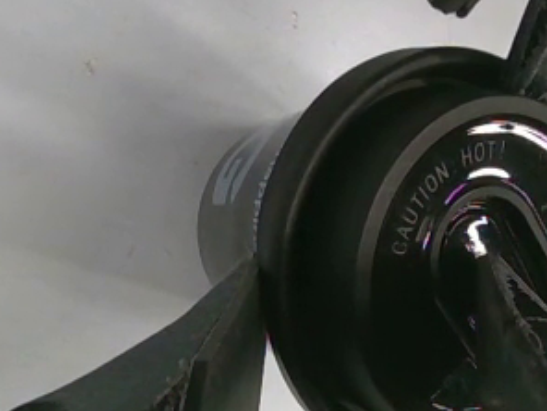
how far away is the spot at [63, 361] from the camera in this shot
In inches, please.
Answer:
approximately 8.6 inches
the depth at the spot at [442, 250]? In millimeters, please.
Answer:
approximately 138 millimeters
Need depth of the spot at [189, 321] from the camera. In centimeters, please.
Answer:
approximately 11.2 centimeters
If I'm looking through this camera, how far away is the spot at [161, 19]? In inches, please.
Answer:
approximately 8.9 inches
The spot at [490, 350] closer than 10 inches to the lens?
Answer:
yep
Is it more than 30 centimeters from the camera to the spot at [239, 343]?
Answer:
nope
